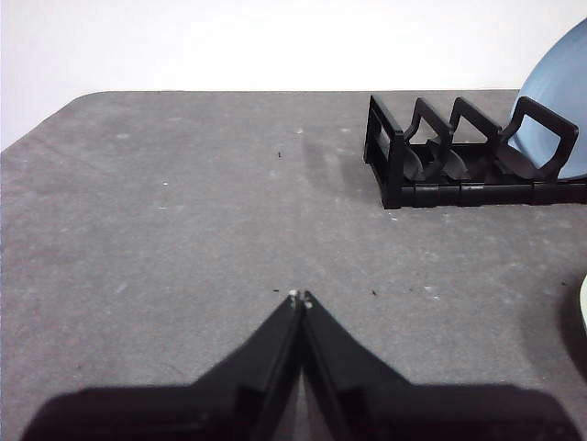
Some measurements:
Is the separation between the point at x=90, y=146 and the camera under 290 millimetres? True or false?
False

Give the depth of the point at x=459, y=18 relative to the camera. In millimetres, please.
700 millimetres

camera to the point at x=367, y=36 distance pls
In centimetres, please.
71.1 centimetres

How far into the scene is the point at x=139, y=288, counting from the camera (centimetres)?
30.8 centimetres

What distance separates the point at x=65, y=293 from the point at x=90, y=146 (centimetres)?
28.3 centimetres

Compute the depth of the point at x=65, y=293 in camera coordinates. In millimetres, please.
304 millimetres

